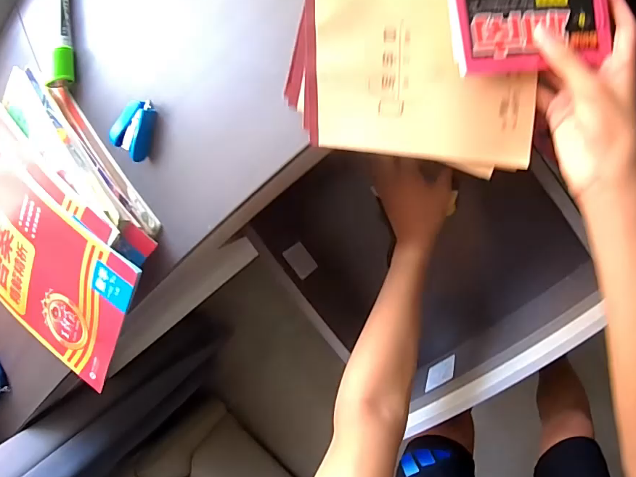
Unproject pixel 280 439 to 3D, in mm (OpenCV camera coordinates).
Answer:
(-155, 718, 1485)

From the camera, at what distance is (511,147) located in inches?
12.46

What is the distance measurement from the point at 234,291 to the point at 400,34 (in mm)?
1287

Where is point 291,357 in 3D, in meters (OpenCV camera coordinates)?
(-0.095, 0.390, 1.439)

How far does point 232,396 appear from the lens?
5.013 feet

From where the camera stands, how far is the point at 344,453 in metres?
0.367

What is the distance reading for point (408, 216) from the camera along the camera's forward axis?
1.883ft

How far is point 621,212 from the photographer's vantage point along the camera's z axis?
248 millimetres

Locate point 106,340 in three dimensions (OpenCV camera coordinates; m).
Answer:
(-0.241, 0.119, 0.457)

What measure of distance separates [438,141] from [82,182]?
356 mm

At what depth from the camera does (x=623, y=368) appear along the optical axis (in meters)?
0.272

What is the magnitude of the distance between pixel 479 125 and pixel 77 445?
1.059m

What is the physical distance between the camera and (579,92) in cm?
24.9

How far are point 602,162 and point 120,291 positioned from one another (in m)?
0.445

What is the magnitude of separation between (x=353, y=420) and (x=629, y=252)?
0.284 metres

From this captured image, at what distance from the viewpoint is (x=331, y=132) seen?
373 mm

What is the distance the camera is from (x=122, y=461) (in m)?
1.119
